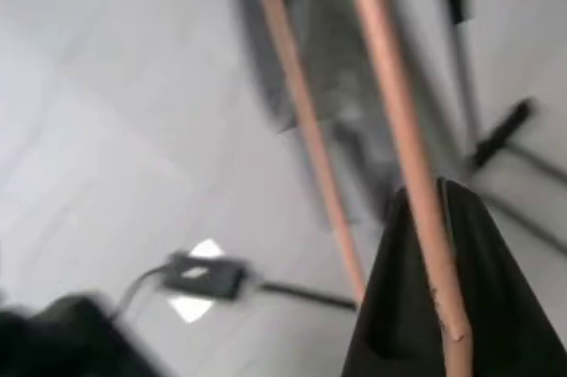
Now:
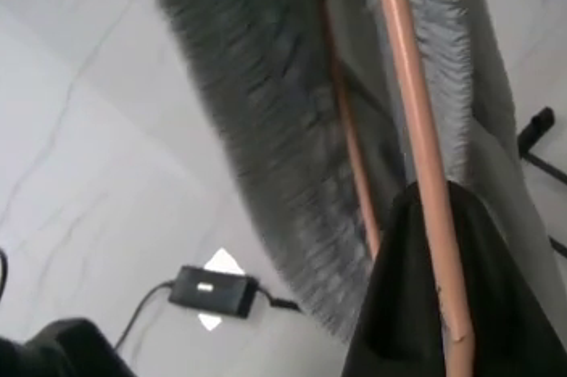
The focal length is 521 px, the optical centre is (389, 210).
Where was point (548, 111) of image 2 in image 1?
[529, 100]
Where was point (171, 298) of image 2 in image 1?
[164, 282]
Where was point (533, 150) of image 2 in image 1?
[513, 139]
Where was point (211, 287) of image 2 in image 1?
[202, 273]
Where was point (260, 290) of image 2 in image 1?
[249, 276]
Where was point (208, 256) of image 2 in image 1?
[196, 245]
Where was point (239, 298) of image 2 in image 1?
[229, 283]
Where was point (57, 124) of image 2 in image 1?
[43, 113]
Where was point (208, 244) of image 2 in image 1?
[195, 233]
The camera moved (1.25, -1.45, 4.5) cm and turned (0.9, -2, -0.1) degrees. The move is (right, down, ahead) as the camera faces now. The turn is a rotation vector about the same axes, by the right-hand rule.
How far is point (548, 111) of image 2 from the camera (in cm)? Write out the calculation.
Same point in image 1: (529, 100)
Lens distortion: small
Without the rotation = (529, 100) rotated by (-0.9, 2, 0.1) degrees = (548, 108)
Parallax in y = 108 - 111 = -3 px, too small to triangulate
Depth ~ 123.0 cm
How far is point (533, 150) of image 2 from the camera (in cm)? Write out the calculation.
Same point in image 1: (513, 139)
Lens distortion: small
Without the rotation = (513, 139) rotated by (-0.9, 2, 0.1) degrees = (532, 147)
Parallax in y = 147 - 150 = -3 px, too small to triangulate
Depth ~ 123.6 cm
